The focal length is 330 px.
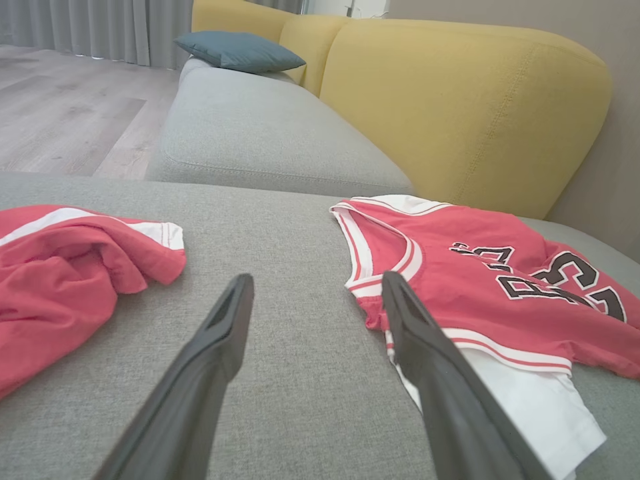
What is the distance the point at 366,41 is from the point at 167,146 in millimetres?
868

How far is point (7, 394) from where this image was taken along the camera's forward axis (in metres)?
0.156

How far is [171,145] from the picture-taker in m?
0.608

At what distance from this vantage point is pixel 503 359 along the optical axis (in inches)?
9.65

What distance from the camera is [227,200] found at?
39.3cm

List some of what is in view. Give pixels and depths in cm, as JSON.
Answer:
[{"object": "blue pillow", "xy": [238, 49], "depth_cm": 150.0}, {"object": "jersey", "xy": [488, 293], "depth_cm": 28.8}]

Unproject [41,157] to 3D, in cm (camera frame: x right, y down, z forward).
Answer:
(-101.4, -30.2, 115.3)

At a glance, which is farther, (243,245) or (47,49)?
(47,49)

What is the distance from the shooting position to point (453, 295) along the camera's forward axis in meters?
0.279

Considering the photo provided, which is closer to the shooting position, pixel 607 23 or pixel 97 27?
pixel 607 23

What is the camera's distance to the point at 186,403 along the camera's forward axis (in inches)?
2.42

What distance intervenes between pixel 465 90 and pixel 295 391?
0.705m

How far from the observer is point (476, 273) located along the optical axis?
11.81 inches

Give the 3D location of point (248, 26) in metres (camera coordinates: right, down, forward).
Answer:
(-0.532, -1.589, 2.446)

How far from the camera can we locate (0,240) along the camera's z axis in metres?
0.228

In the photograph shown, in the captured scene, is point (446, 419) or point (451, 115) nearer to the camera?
point (446, 419)

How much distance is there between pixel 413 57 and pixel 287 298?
2.801 ft

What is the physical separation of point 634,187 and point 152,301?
35.07 inches
